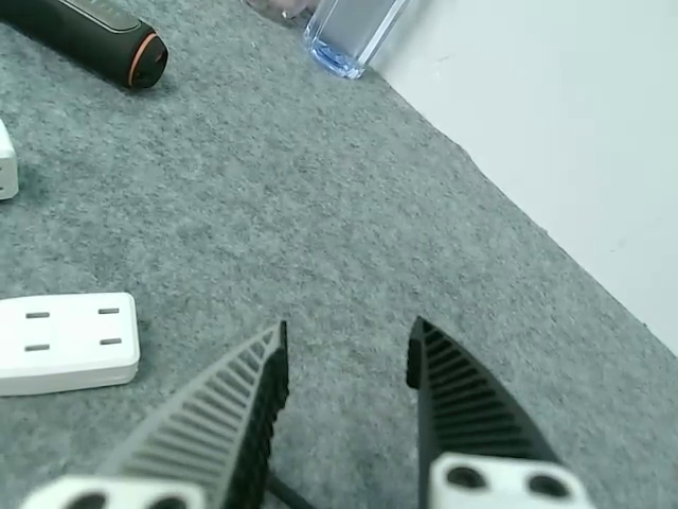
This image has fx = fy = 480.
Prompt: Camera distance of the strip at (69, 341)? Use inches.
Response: 6.4

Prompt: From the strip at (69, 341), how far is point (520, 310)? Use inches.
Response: 11.7

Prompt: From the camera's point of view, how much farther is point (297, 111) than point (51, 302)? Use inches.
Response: 7.3

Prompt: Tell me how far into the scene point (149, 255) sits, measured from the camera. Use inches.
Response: 8.7

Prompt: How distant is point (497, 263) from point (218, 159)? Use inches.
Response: 8.9

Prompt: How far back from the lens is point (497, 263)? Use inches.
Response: 14.8

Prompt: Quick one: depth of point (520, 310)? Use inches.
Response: 13.9

